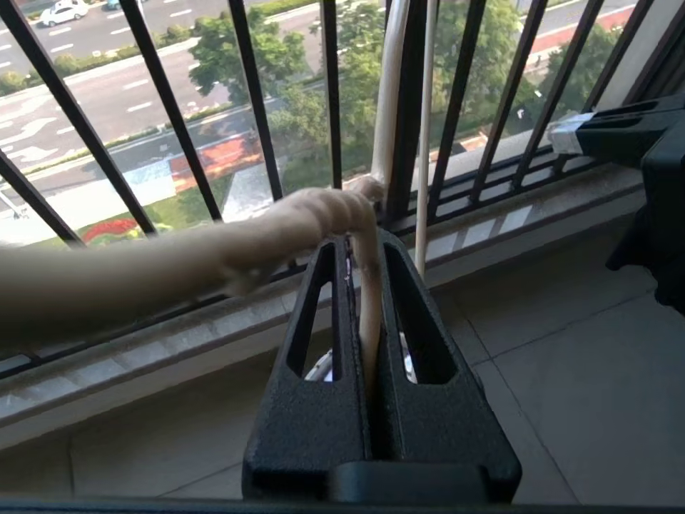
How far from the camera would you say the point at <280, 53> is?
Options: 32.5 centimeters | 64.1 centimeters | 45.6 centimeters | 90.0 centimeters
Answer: 64.1 centimeters
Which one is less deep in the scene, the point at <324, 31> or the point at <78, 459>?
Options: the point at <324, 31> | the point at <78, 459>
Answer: the point at <324, 31>
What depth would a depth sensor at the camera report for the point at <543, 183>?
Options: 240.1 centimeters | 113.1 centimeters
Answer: 113.1 centimeters
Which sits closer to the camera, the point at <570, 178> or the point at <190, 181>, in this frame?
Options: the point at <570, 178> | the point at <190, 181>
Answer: the point at <190, 181>
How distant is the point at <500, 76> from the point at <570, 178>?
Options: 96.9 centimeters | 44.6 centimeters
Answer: 44.6 centimeters
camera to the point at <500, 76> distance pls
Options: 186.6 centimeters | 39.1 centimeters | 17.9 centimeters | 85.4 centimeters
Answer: 85.4 centimeters
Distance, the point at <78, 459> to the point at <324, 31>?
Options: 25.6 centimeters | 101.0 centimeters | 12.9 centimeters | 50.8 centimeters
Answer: 101.0 centimeters
